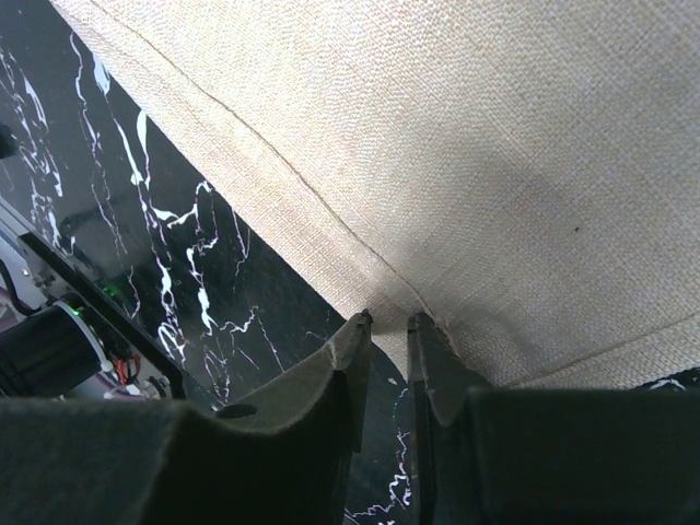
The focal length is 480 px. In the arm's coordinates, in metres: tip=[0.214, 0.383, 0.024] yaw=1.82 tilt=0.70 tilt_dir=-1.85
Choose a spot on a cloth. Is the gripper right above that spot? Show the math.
Cloth: at (562, 172)
Spot straight below the gripper: (388, 321)
Gap right in the picture ≈ 0.046 m
Gap up in the picture ≈ 0.058 m
Picture right, in the arm's axes = (cos(yaw), sin(yaw)) = (cos(1.82), sin(1.82)) = (-0.247, 0.969)
Picture up, in the arm's axes = (-sin(yaw), cos(yaw)) = (-0.969, -0.247)
Move = gap right * picture right + gap up * picture up = 0.046 * (-0.247, 0.969) + 0.058 * (-0.969, -0.247) = (-0.068, 0.030) m
New position = tip + move = (0.214, 0.383) + (-0.068, 0.030) = (0.146, 0.413) m
Distance to move = sqrt((-0.068)^2 + 0.030^2) = 0.074 m
Lined up (within 0.02 m)? 0.074 >= 0.02, so no
